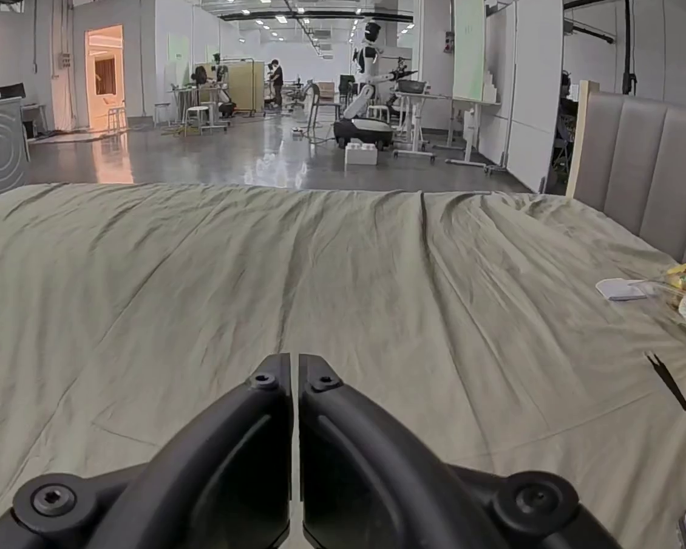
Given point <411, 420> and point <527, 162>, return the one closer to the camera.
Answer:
point <411, 420>
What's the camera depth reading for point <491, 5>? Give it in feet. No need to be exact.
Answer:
10 ft
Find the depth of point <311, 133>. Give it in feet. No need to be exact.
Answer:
16 ft
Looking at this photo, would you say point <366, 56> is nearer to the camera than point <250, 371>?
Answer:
no
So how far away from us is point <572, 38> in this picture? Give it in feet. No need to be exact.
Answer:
19 ft
